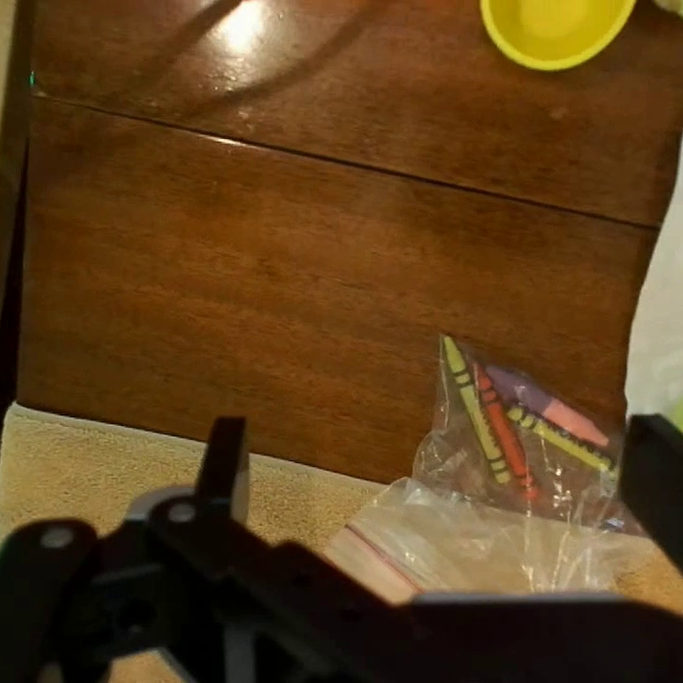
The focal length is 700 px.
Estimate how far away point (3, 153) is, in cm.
44.2
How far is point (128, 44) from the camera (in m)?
0.349
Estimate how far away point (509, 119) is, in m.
0.320
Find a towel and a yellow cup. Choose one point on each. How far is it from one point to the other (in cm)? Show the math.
Towel: pixel (77, 465), depth: about 43.4 cm
Yellow cup: pixel (552, 34), depth: about 28.7 cm
Offset across the image: about 31.6 cm
Depth offset = 43.4 - 28.7 = 14.7 cm
Total distance = sqrt(offset across the image^2 + depth offset^2) = sqrt(31.6^2 + 14.7^2) = 34.9 cm
